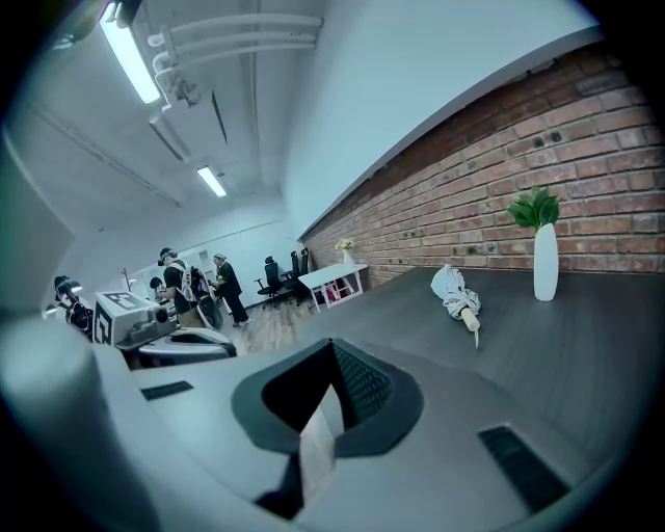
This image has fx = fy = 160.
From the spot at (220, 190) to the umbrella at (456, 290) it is 4.23 meters.
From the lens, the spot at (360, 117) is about 0.76 meters away.
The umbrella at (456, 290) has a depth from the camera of 0.37 meters.
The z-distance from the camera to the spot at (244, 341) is 2.25 meters.
